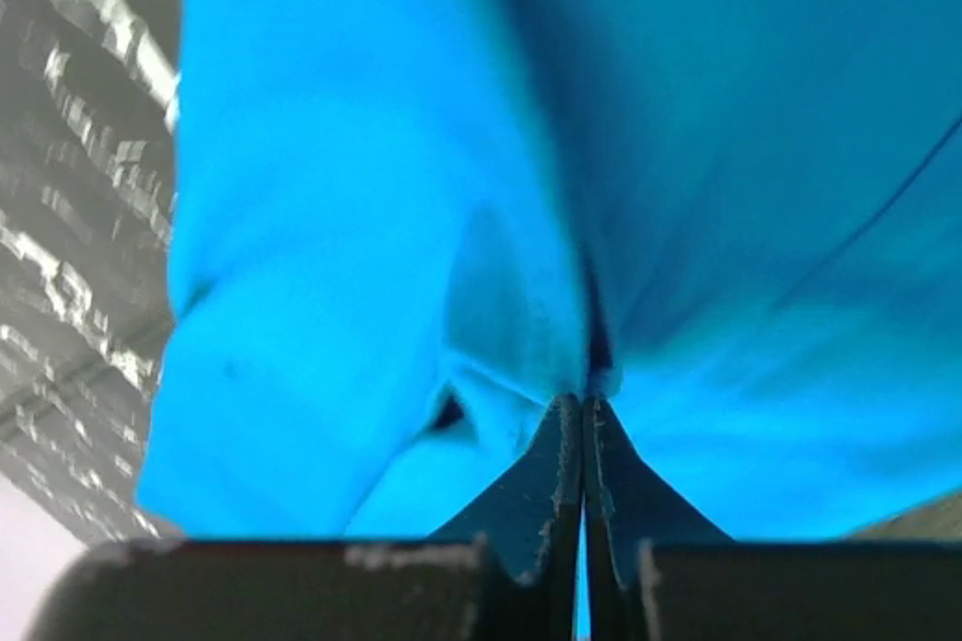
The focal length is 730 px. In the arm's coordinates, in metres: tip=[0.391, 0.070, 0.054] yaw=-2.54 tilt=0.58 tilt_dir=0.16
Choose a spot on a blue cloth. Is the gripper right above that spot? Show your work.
Blue cloth: at (845, 119)
Spot straight below the gripper: (640, 347)
Error right in the picture ≈ 0.034 m
Error up in the picture ≈ 0.058 m
Picture right, in the arm's axes = (cos(yaw), sin(yaw)) = (cos(-2.54), sin(-2.54)) = (-0.824, -0.566)
Picture up, in the arm's axes = (-sin(yaw), cos(yaw)) = (0.566, -0.824)
Move = error right · picture right + error up · picture up = 0.034 · (-0.824, -0.566) + 0.058 · (0.566, -0.824) = (0.005, -0.067) m
New position = tip + move = (0.391, 0.070) + (0.005, -0.067) = (0.396, 0.003) m
Length of the move = √(0.005² + (-0.067)²) = 0.067 m
Lined up (within 0.02 m)? 0.067 ≥ 0.02, so no
